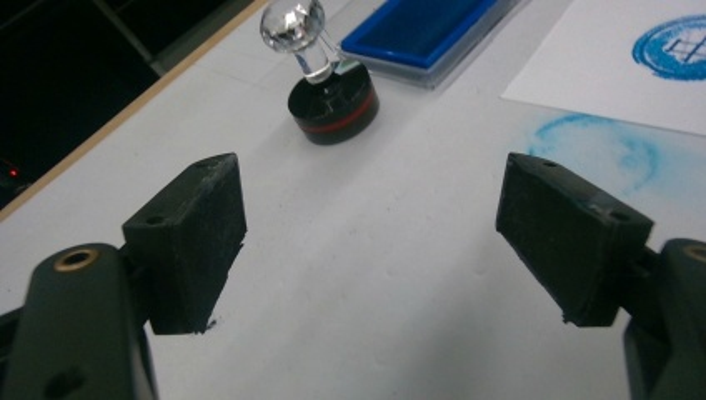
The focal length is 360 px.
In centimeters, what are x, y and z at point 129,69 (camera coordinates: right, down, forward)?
(-93.5, -54.7, 149.2)

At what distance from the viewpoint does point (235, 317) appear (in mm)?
172

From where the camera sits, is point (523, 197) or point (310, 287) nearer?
point (523, 197)

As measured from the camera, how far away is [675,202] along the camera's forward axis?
0.129m

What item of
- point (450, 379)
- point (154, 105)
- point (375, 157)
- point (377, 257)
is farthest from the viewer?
point (154, 105)

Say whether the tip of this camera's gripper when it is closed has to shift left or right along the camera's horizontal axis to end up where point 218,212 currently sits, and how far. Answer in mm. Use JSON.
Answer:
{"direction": "left", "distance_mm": 39}

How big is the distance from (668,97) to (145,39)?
1.761 m

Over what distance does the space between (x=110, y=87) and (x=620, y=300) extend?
1.837 metres

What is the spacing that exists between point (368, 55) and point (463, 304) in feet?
0.568

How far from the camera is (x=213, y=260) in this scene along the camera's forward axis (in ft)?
0.289

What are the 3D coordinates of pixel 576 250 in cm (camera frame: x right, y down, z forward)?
(4.9, 1.1, 7.9)

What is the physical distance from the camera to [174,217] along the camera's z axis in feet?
0.239

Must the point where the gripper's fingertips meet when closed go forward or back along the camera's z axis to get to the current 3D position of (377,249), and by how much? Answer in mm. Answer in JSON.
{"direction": "forward", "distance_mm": 57}

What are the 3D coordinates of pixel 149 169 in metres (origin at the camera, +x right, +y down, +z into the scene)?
(-0.167, -0.026, 0.293)

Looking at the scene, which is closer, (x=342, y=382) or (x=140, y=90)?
(x=342, y=382)

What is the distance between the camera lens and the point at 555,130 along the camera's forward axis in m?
0.166

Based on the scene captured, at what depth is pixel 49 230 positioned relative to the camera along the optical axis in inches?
11.65

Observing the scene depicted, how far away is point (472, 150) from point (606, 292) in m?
0.112

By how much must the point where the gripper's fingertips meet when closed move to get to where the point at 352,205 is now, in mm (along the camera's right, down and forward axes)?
(-5, 7, 78)

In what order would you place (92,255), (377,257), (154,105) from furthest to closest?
(154,105), (377,257), (92,255)

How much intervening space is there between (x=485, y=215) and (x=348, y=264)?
6.4 cm

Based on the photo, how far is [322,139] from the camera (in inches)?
8.97

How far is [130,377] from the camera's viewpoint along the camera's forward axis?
4.6 cm

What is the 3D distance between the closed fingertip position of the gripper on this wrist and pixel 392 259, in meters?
0.061

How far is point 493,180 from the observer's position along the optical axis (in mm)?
163

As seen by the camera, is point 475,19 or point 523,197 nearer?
point 523,197

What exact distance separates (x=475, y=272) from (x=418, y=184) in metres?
0.053
